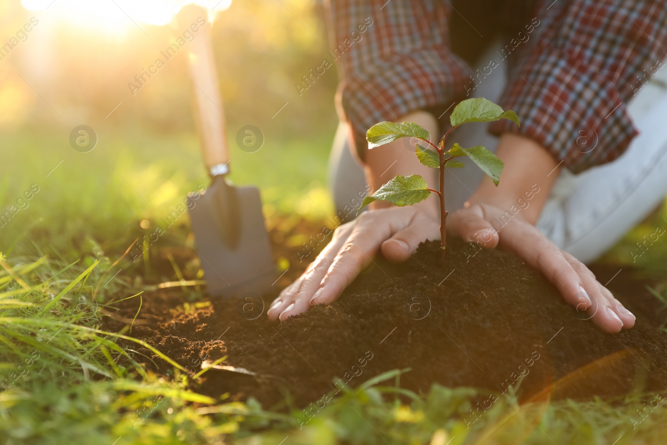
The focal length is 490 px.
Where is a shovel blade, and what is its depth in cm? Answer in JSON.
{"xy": [239, 256], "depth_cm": 51.9}
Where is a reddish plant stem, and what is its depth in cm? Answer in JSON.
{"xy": [443, 191], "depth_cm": 33.2}
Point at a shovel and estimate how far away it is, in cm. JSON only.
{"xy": [221, 199], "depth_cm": 53.9}
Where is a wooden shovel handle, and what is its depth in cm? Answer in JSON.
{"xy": [207, 95], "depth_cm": 54.3}
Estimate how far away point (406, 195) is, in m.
0.313
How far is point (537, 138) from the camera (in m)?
0.453
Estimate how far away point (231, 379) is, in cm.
30.3
